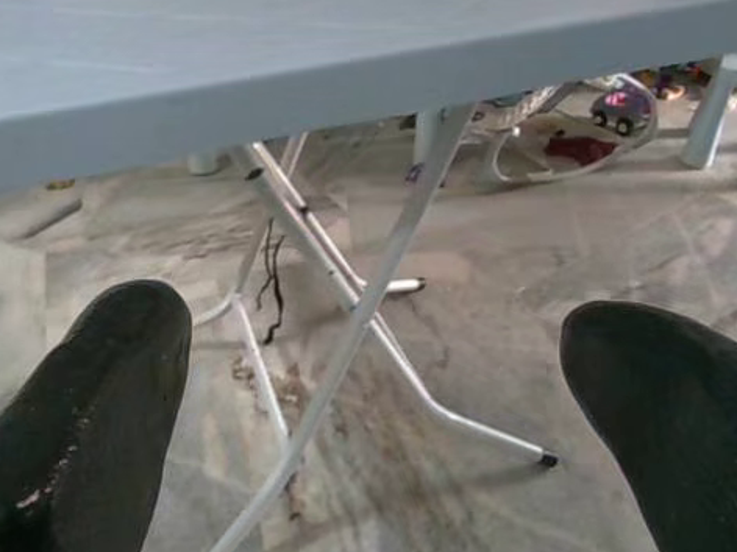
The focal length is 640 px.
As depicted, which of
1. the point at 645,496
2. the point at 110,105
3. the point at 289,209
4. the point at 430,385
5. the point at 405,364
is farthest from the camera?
the point at 430,385

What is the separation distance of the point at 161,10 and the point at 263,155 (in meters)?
0.195

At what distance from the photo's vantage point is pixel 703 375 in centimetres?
7.5

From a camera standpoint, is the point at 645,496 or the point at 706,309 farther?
the point at 706,309

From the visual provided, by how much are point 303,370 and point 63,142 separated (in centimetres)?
87.1

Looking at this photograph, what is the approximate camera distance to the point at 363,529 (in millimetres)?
945

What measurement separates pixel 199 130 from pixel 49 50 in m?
0.154

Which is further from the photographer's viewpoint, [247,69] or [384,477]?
[384,477]

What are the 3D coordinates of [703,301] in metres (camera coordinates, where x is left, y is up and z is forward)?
(-0.708, -0.055, 1.369)

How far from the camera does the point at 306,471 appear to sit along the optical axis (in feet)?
3.375

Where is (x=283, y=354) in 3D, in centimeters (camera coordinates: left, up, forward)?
(16.4, -15.4, 124.2)

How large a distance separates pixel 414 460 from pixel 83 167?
790 millimetres

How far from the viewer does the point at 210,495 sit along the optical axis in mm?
988

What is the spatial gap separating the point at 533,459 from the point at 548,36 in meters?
0.749

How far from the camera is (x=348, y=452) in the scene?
1.055 m

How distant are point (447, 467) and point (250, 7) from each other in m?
0.760

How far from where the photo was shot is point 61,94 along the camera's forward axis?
1.265ft

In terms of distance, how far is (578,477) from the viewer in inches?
39.89

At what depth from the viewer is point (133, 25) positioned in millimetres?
506

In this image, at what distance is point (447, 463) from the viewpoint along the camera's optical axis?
1.036 m

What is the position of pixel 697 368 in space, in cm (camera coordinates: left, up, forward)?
(-3.9, -1.1, 7.7)

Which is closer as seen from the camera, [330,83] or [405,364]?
[330,83]

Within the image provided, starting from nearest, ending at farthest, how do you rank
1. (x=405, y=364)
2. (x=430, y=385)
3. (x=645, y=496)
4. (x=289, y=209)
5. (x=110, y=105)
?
1. (x=645, y=496)
2. (x=110, y=105)
3. (x=289, y=209)
4. (x=405, y=364)
5. (x=430, y=385)
